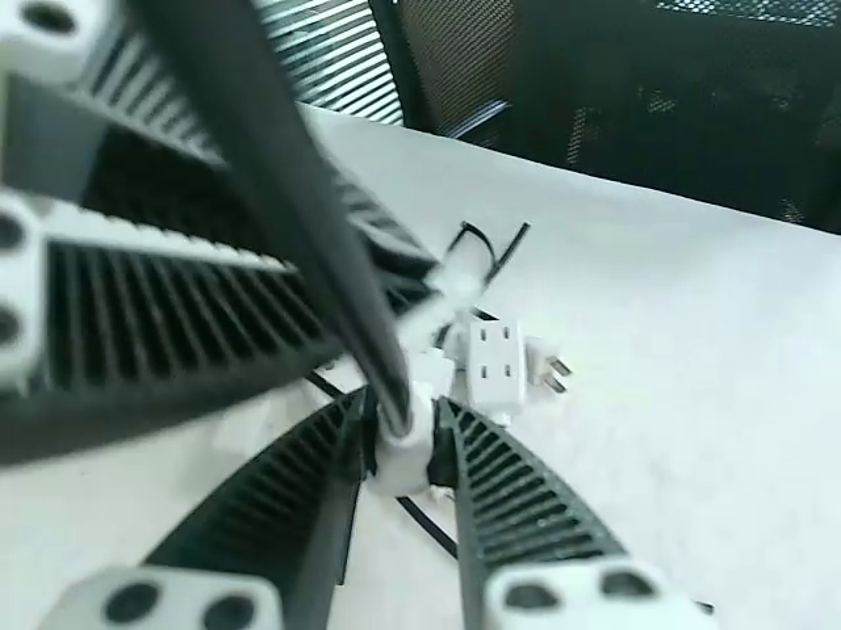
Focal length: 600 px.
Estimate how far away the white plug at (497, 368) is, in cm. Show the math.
Physical span ≈ 3.2 cm
Edge pixels: (467, 368), (524, 368)
Span in the image = 524 − 467 = 57 px
Distance from the camera = focal length × physical span / span in the image = 600 × 3.2 / 57 = 33.7 cm
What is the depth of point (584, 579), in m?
0.074
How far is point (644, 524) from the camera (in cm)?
26.4
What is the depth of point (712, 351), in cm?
34.0
